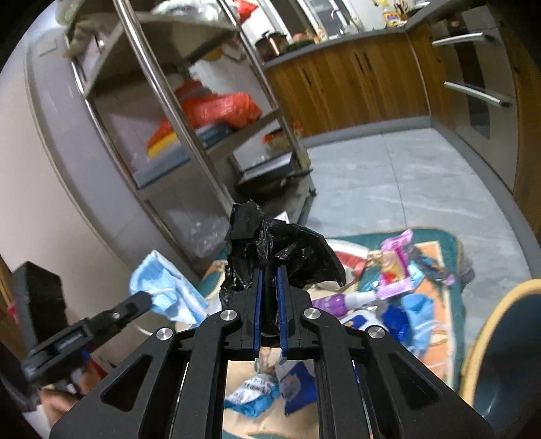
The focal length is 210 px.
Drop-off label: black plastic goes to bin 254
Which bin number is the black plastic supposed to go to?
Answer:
It should go to bin 254.
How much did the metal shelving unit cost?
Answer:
The photo can't tell me that.
Find the distance between the surface at <133, 214> and the camera. Answer in centimetres.
Answer:
Roughly 59.2 cm
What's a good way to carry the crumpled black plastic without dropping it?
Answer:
Pinch a thick, bunched-up fold of it firmly and move slowly so that it doesn't slip or snag.
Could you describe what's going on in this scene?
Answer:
A gripper is holding up a crumpled black plastic item in a kitchen with wooden cabinets and a grey tiled floor. Below it, assorted wrappers, bags and other items are scattered over a colourful patterned surface. A metal shelf rack stands to the left, and a hand is visible at the lower left edge.
Looking at this photo, is the steel shelf rack at <162, 101> farther from the camera than the surface at <349, 310>?
Answer:
Yes
Depth to the grey tiled floor at <399, 176>, please. Answer in centimetres.
Answer:
Roughly 85.3 cm
Given the surface at <144, 129> and the surface at <316, 319>, return the one farther from the camera.
Answer:
The surface at <144, 129>
